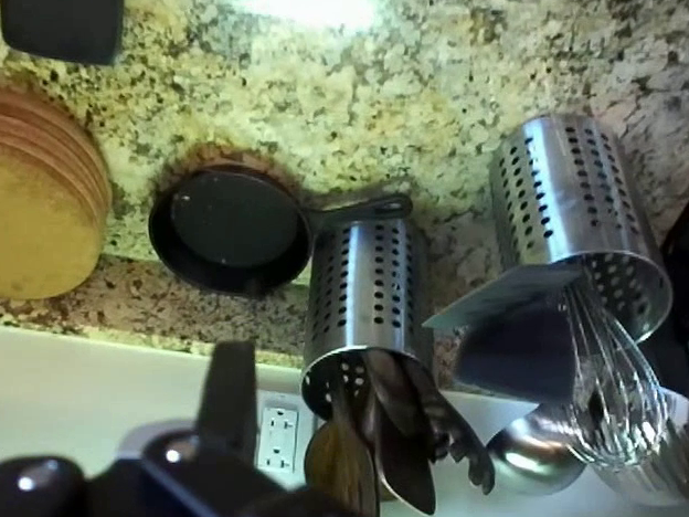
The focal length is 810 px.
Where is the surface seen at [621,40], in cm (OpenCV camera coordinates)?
(22.3, -17.5, 67.1)

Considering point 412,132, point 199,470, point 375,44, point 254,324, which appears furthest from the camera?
point 254,324

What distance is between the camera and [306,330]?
74.8 centimetres

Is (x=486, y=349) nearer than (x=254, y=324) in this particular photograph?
Yes

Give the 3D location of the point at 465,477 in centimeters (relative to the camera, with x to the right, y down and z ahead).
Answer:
(11.0, 20.0, 72.8)

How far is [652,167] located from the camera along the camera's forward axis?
75.0cm

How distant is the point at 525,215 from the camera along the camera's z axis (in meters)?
0.649

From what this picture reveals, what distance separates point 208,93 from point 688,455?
1.614 feet

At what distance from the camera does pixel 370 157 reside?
0.755 metres

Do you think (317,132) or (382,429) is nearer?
(382,429)

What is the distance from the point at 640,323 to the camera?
62.1 centimetres

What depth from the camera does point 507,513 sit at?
0.713 meters

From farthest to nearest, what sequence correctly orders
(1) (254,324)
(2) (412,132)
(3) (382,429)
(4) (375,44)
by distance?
(1) (254,324), (2) (412,132), (4) (375,44), (3) (382,429)

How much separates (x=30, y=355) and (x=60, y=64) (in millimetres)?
272

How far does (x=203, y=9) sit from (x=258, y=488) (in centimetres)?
61.4

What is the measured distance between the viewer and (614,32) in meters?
0.667

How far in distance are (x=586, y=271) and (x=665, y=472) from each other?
0.550 feet

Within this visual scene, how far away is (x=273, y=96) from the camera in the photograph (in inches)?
28.16

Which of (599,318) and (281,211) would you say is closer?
(599,318)

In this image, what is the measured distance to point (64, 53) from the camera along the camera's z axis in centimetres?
66.5

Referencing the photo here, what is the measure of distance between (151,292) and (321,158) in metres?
0.225

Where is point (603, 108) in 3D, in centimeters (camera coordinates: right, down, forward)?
(22.3, -12.8, 71.2)

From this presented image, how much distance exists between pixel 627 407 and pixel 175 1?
0.482 meters
